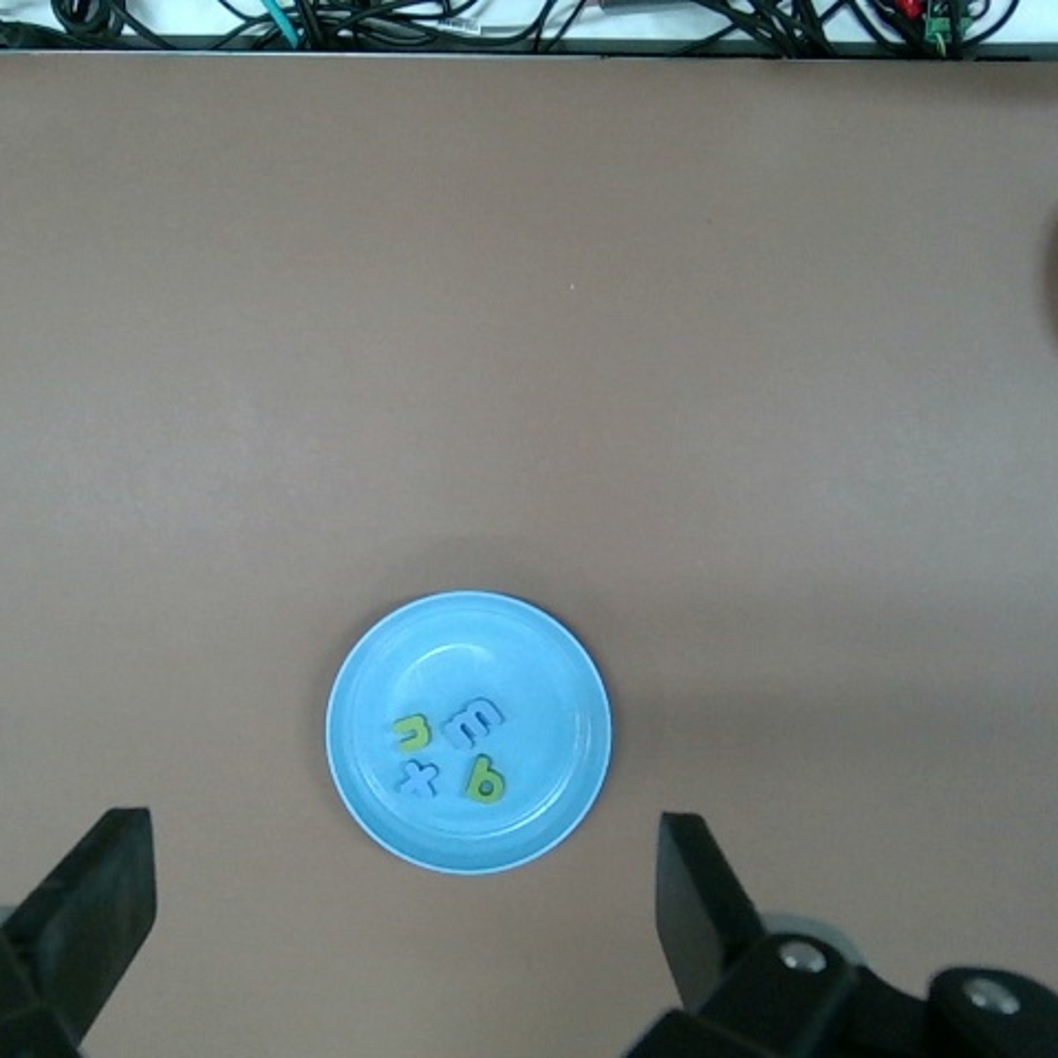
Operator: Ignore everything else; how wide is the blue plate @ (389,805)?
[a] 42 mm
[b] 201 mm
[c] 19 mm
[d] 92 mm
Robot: b
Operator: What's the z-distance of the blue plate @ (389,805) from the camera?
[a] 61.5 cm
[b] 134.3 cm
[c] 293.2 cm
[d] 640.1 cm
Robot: a
